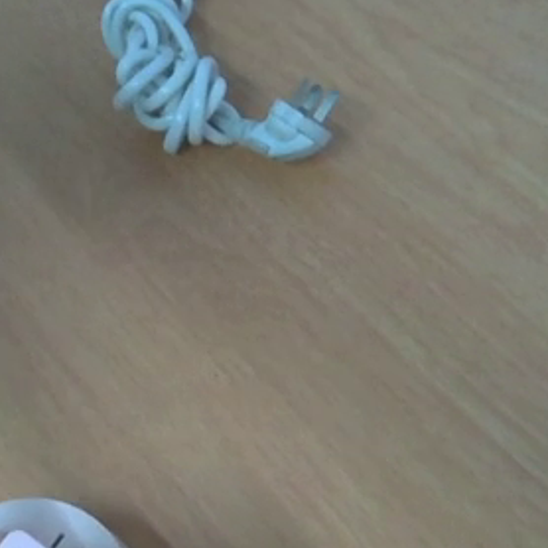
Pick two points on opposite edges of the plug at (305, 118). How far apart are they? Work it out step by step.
Actual span ≈ 4.6 cm
Edge pixels: (267, 157), (332, 92)
Span in pixels = √((332 − 267)² + (157 − 92)²) = 92 px
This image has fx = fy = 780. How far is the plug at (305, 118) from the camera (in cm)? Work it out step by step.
Distance from the camera = focal length × actual span / span in pixels = 780 × 4.6 / 92 = 39.0 cm
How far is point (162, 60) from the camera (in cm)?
41.4
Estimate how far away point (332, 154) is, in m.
0.42
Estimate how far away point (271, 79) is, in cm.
45.1
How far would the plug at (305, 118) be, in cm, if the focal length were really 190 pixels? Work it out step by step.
Distance from the camera = focal length × actual span / span in pixels = 190 × 4.6 / 92 = 9.5 cm
